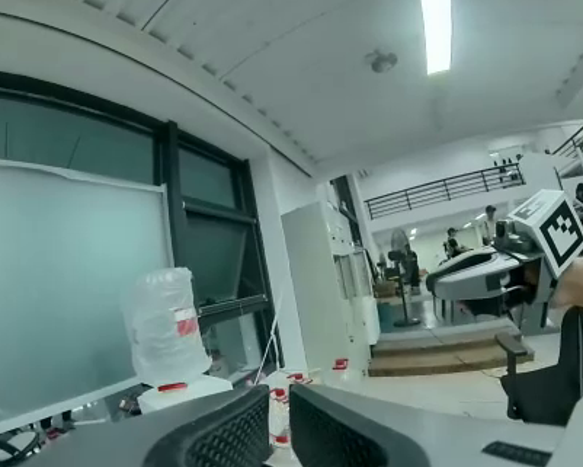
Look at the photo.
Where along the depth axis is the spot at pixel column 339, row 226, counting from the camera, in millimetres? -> That's 2114 millimetres.
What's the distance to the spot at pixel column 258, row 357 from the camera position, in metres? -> Its depth is about 1.91 metres.
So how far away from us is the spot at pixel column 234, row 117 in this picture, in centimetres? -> 178 centimetres or so.
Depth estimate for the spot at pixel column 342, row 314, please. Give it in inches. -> Its depth is about 66 inches.
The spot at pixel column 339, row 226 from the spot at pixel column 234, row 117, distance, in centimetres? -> That's roughly 134 centimetres.
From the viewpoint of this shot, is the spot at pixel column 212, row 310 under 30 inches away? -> No.
